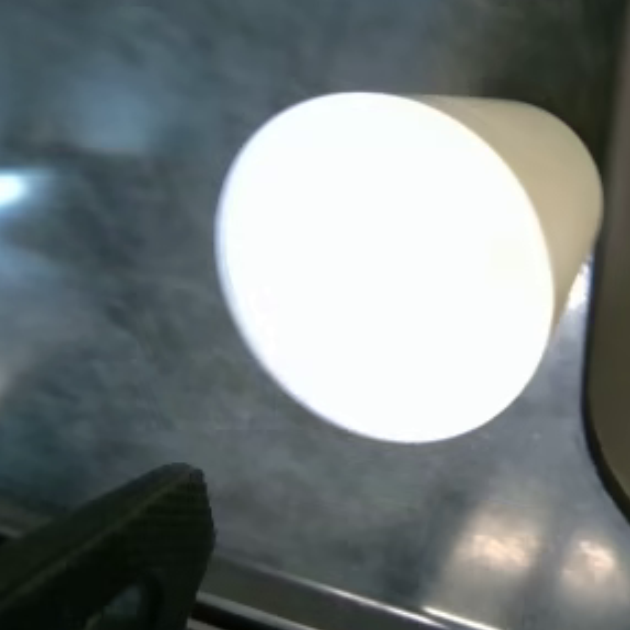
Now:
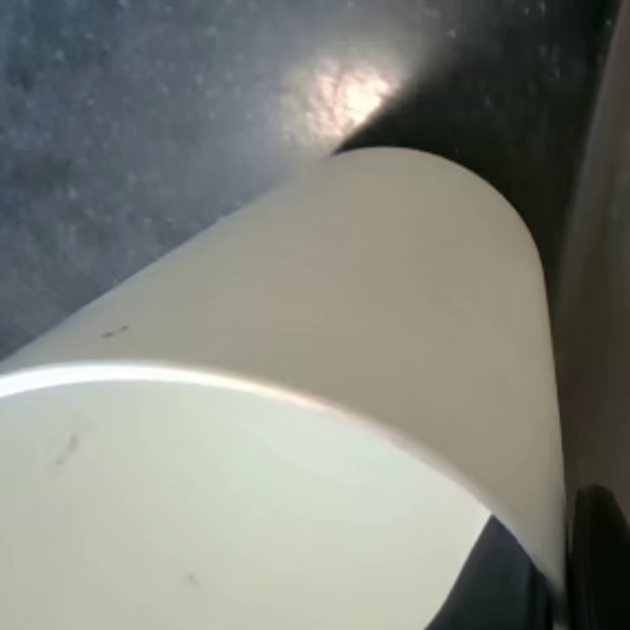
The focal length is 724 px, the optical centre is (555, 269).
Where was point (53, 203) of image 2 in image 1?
hidden
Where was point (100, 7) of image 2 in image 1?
[323, 56]
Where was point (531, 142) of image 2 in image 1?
[578, 108]
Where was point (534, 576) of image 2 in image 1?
on the gripper
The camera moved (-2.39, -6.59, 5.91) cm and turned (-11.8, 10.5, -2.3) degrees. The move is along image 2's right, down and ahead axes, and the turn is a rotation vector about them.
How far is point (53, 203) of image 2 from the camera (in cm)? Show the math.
Match in image 1: hidden, so can't triangulate
Depth ≈ 15.6 cm
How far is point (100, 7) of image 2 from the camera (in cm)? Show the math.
Match in image 1: (323, 56)
Lens distortion: small
Without the rotation = (323, 56) rotated by (11.8, -10.5, 2.3) degrees = (148, -161)
Shift in y = -161 - 7 = -168 px
Pixels from centre = -161 - 269 = -430 px
Depth = (focal length * move down - pixels from centre * move ahead) / shift = (724 * (-6.59) - (-430) * 5.91) / (-168) = (-4771.16 - (-2541.3)) / (-168) = -2229.86 / (-168) = 13.3 cm
